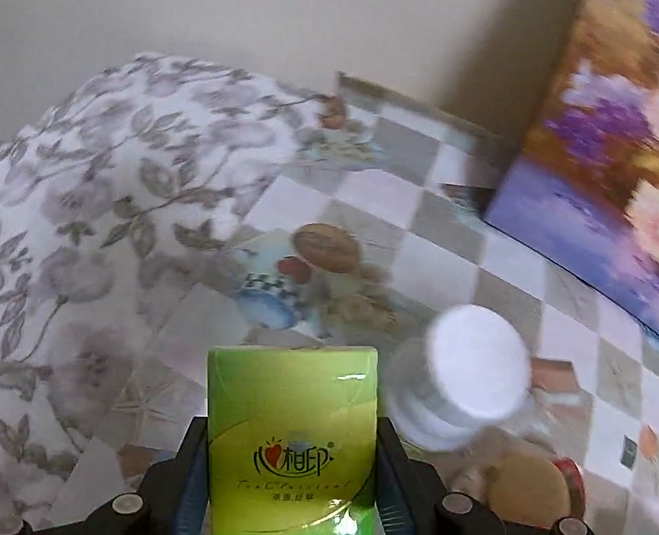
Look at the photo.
1. In this picture, how far from the camera is point 218,8?
16.1 in.
2. From the camera's point of view, which is nearer: point 32,291 or point 475,0?
Point 32,291.
3. In this picture, how far from the camera is point 17,106?
25.4 in.
4. Identify the one closer to the camera: point 82,123 or point 287,420.
Point 287,420.
5. Can you tell how far point 393,383 is from the camera?
7.0 in.
